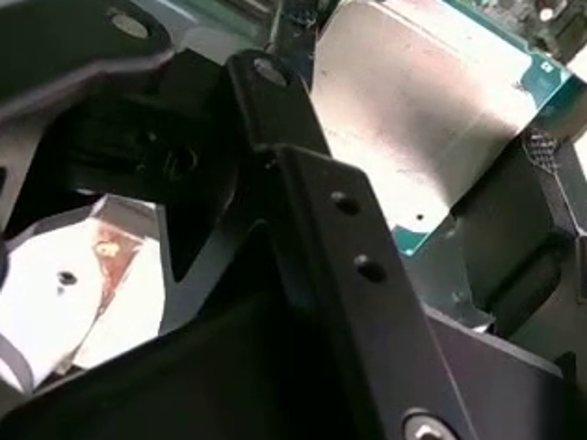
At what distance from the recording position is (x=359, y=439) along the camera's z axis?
6.6cm

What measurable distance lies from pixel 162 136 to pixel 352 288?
0.05 meters

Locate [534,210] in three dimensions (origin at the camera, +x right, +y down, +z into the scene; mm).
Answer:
(48, -2, 144)

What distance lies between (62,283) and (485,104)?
37.7 centimetres

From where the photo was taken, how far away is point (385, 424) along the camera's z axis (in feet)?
0.22

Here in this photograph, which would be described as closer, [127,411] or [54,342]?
[127,411]

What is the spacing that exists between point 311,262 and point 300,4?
0.267ft

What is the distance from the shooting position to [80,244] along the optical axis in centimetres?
46.2

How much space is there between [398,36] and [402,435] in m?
0.10

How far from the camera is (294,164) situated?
9.4 cm

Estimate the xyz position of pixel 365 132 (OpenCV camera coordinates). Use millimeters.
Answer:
(15, -18, 156)

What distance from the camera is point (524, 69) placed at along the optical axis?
0.504ft

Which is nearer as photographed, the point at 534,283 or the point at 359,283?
the point at 359,283

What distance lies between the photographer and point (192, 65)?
0.12 m

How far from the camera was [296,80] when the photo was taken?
0.12 meters

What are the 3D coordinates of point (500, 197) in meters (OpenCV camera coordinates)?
(0.044, -0.005, 0.156)

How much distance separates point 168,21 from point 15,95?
0.28m

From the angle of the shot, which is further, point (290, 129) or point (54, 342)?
point (54, 342)

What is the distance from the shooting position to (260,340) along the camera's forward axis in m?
0.08

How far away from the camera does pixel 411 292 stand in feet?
0.28

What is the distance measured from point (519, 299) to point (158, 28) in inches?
3.17

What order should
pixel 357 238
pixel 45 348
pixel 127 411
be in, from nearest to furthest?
1. pixel 127 411
2. pixel 357 238
3. pixel 45 348

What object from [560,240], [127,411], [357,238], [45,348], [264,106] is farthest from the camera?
[45,348]
